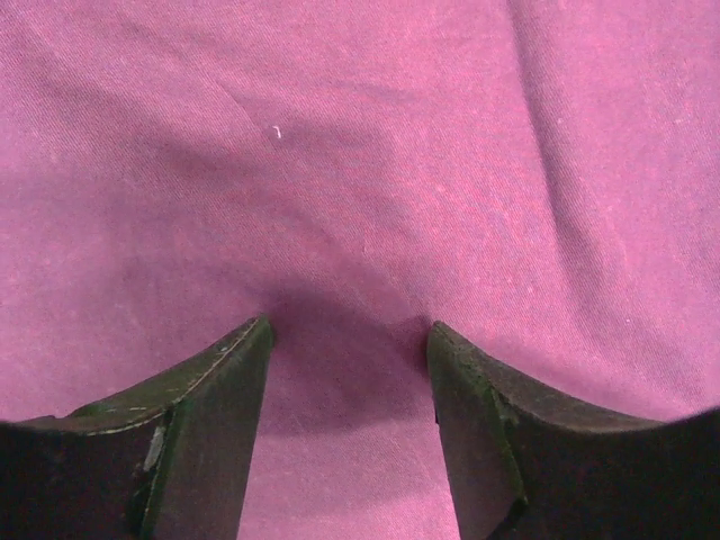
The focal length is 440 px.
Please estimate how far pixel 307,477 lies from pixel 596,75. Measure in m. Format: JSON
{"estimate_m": 0.164}
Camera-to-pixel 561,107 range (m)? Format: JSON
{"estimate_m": 0.136}
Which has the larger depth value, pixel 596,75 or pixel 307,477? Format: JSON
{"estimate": "pixel 307,477"}
